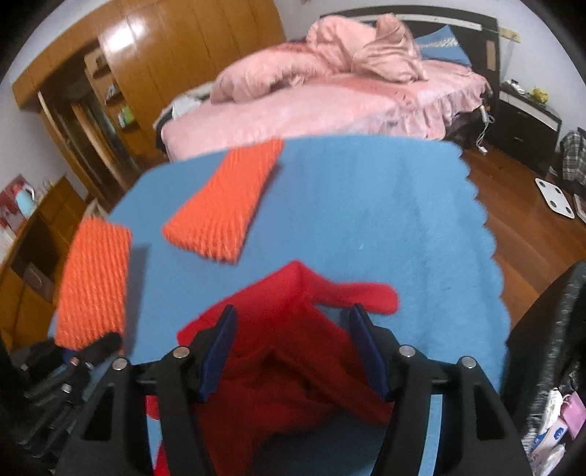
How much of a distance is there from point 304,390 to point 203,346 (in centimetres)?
6.7

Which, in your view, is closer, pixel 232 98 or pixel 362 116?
pixel 362 116

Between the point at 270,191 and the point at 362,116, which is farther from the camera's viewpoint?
the point at 362,116

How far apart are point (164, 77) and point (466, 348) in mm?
3191

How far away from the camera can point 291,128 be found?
0.47m

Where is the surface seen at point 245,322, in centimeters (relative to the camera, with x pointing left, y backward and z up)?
(3.1, -13.8, -4.7)

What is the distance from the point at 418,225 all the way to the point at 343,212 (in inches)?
2.60

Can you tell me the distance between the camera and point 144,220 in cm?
28.0

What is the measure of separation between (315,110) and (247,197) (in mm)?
469

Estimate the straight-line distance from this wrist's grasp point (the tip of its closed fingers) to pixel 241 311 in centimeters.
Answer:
3.7

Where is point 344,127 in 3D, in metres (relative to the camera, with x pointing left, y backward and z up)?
(-0.124, -0.482, 0.299)

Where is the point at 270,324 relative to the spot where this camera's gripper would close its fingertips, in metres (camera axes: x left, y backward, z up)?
(0.015, -0.006, -0.010)

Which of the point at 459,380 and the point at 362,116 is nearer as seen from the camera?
the point at 459,380

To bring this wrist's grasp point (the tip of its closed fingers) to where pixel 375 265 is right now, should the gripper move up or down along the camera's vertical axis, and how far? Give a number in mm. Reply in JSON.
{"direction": "up", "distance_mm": 26}

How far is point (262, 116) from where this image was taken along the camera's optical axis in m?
0.56

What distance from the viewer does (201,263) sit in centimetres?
19.5

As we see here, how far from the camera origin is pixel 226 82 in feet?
2.42

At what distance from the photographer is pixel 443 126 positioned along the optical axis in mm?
663

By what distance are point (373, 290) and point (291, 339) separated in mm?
59

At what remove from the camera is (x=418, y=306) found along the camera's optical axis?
126 mm

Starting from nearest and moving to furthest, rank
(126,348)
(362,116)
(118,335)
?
(118,335), (126,348), (362,116)

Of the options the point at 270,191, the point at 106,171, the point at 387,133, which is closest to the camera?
the point at 270,191

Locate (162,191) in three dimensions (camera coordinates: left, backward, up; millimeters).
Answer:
(218, -321, 98)

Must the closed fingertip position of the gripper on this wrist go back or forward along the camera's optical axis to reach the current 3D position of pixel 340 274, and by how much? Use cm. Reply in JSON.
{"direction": "forward", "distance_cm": 2.6}

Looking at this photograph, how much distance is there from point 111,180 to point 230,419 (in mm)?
4121

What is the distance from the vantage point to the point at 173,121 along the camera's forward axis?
3.436ft

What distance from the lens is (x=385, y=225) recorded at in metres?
0.17
